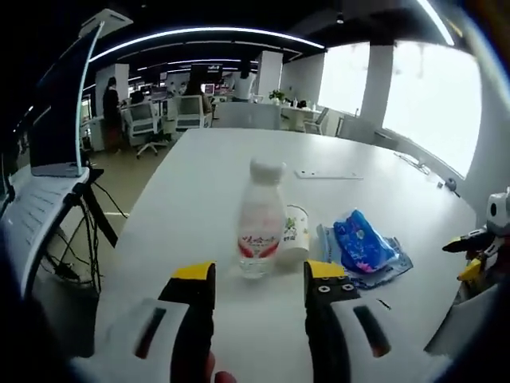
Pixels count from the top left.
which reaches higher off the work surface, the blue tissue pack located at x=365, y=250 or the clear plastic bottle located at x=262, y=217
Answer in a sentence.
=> The clear plastic bottle is taller.
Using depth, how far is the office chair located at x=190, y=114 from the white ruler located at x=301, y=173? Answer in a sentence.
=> It's about 89.8 in.
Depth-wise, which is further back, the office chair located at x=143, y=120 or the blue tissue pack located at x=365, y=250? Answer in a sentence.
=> That would be the office chair.
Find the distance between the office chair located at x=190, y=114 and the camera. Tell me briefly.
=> Roughly 85.5 in from the viewpoint.
